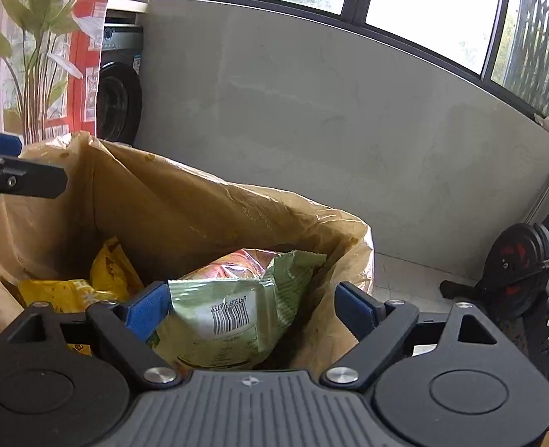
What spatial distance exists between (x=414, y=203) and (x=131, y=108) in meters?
1.416

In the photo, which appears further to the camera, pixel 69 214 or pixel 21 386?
pixel 69 214

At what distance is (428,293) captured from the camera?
1.418 meters

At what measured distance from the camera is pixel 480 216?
142.0 centimetres

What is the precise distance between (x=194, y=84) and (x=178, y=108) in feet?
0.461

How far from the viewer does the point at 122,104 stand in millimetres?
1144

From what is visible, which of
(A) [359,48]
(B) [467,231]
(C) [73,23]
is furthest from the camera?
(B) [467,231]

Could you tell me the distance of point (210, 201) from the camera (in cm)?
26.8

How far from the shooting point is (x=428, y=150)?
4.280 ft

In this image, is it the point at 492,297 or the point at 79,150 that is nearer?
the point at 79,150

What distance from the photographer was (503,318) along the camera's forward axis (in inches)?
46.62

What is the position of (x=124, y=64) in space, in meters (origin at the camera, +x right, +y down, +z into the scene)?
(-0.593, -0.633, 1.020)

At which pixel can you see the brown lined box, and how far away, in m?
(186,206), 0.274 m

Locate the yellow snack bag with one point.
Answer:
(85, 289)

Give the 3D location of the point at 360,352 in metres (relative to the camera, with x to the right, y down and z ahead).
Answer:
(0.021, 0.031, 0.068)

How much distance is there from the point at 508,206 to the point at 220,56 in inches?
65.56

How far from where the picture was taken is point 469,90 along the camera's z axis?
112.6 cm

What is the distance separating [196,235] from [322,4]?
4.519 feet

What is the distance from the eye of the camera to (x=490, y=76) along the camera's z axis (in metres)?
1.162

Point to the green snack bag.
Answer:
[248, 309]
